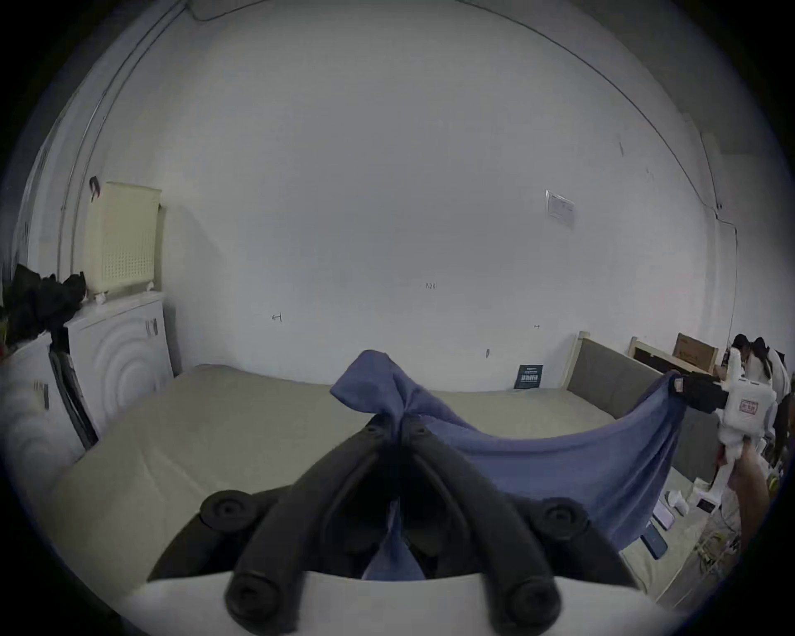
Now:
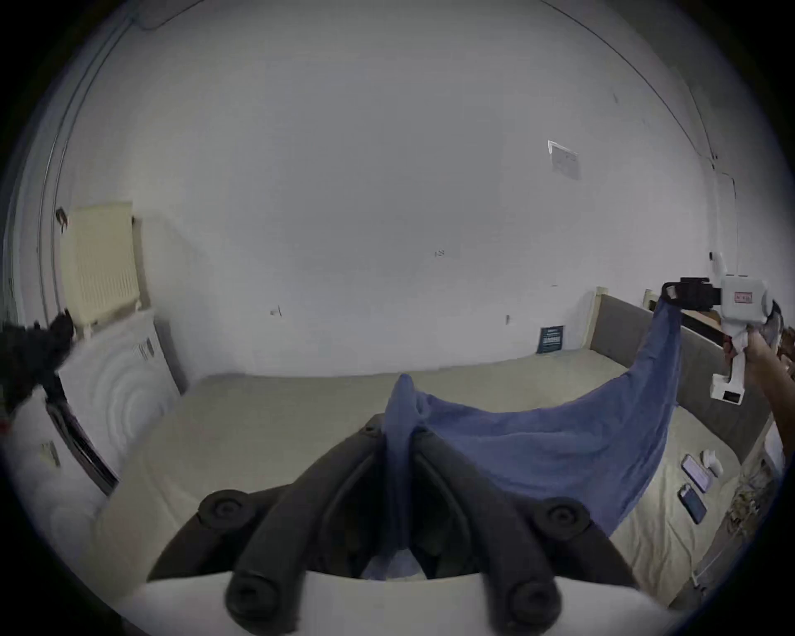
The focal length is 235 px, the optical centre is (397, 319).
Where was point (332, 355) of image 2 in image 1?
[321, 364]
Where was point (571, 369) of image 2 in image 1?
[544, 405]
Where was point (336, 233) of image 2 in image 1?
[342, 255]
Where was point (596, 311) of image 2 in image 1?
[576, 354]
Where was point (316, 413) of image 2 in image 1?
[299, 412]
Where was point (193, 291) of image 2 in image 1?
[204, 283]
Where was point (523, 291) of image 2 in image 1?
[506, 329]
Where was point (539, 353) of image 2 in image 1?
[516, 389]
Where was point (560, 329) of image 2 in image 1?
[539, 368]
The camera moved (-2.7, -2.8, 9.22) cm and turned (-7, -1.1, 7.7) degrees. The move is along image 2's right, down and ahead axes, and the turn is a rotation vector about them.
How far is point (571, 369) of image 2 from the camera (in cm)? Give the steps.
Same point in image 1: (544, 405)
Lens distortion: too large to triangulate
Estimated depth ≈ 86.2 cm
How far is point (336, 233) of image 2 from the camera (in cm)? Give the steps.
Same point in image 1: (342, 255)
Lens distortion: small
Without the rotation = (342, 255) rotated by (7, 1.1, -7.7) degrees = (334, 232)
Parallax in x = 334 − 336 = -2 px, too small to triangulate
Estimated depth ≈ 77.1 cm
